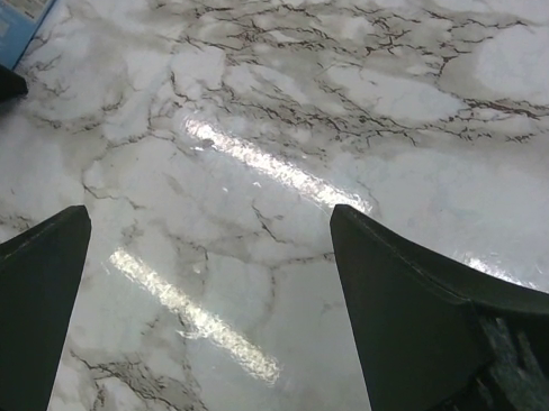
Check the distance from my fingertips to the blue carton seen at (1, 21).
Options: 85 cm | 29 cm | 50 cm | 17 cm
29 cm
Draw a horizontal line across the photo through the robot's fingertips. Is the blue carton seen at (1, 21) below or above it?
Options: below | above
above
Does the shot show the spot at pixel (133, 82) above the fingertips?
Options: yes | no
yes
